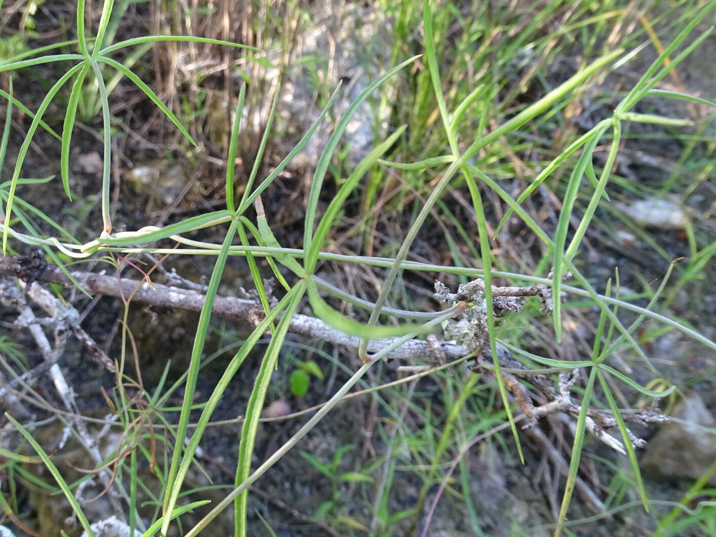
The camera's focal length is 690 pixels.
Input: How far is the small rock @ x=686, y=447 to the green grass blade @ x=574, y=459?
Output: 35.3 centimeters.
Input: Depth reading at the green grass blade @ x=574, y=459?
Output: 26.4 centimeters.
